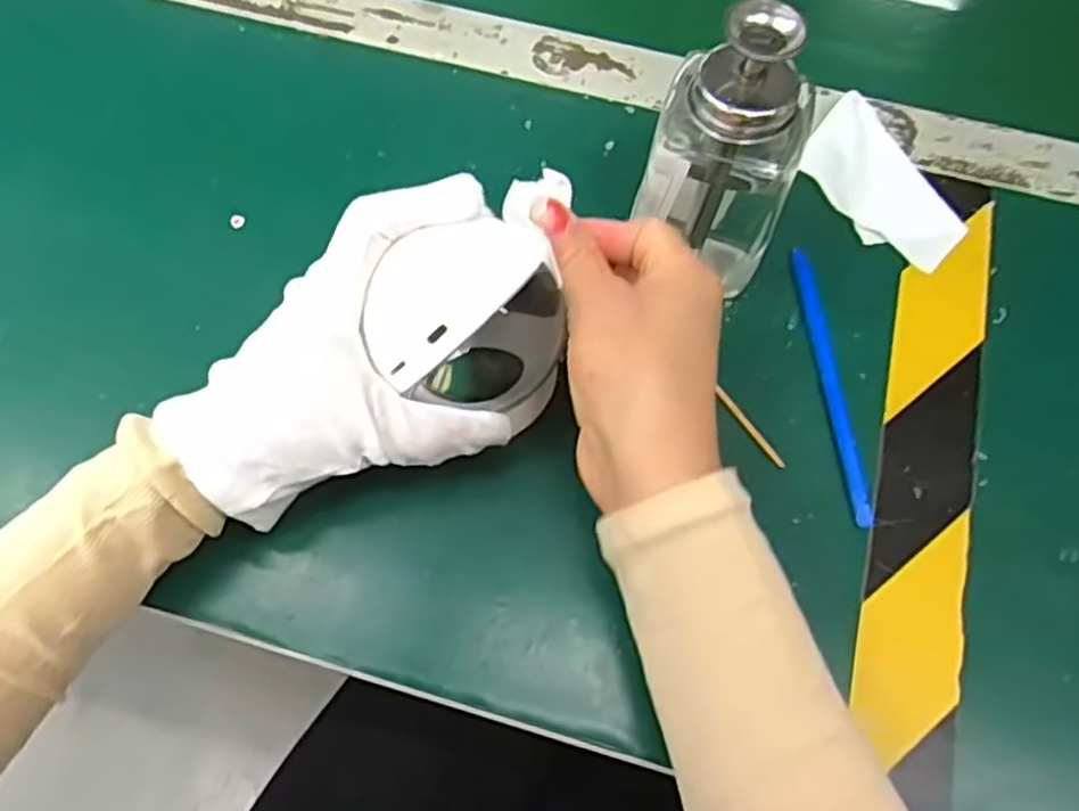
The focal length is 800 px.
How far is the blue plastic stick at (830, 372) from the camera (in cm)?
34.7
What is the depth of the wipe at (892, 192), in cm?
38.4
